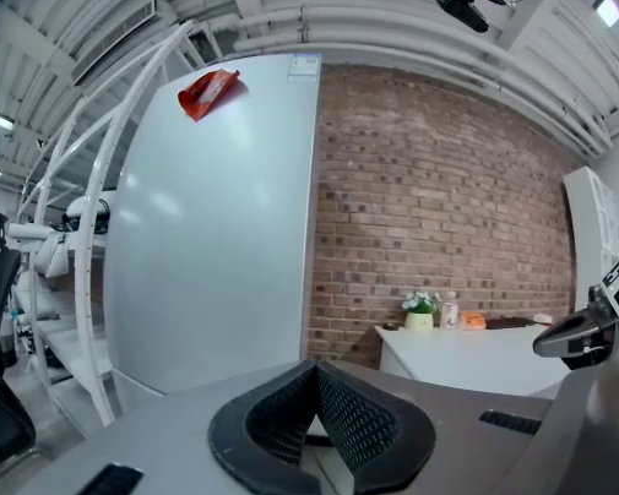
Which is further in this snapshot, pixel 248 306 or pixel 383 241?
pixel 383 241

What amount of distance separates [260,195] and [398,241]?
30.45 inches

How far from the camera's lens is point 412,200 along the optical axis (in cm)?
90.1

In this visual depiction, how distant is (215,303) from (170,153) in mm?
347

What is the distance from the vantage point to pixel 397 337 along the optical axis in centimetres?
62.6

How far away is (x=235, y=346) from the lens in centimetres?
27.7

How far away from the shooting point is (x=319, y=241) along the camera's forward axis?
915 millimetres

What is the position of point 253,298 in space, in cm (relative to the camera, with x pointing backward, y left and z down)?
(-28.8, 9.3, 8.2)

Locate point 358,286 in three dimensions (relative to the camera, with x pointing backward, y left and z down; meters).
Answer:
(-0.865, -0.237, 0.184)

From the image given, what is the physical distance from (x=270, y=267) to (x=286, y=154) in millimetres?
204

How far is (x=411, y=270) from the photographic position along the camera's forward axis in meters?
0.849

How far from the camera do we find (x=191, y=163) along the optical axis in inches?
13.22

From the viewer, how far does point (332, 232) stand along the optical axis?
3.006 feet

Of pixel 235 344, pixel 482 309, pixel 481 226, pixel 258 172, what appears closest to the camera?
pixel 235 344

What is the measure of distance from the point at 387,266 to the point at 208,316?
804 millimetres

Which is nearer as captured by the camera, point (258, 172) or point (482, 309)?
point (258, 172)

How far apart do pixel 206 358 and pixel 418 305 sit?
2.658 feet

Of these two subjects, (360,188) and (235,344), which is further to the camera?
(360,188)

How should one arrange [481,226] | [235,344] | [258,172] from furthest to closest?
[481,226], [258,172], [235,344]

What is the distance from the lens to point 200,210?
12.56 inches

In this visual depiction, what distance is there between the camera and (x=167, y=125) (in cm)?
35.9

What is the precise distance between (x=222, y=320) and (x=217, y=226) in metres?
0.165

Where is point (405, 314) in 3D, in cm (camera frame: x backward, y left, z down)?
(-81.8, -47.4, 32.3)
